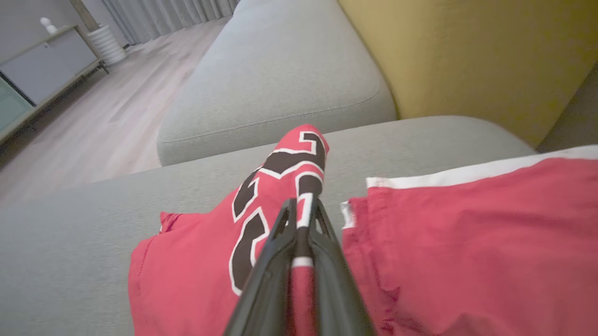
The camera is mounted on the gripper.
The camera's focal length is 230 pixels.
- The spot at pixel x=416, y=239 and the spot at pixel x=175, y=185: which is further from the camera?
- The spot at pixel x=175, y=185.
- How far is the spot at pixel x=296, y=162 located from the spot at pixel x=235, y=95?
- About 459 mm.
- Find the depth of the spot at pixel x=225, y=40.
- About 815 mm.
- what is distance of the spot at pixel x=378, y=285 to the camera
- About 178 mm.
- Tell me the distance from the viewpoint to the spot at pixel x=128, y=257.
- About 250 mm.
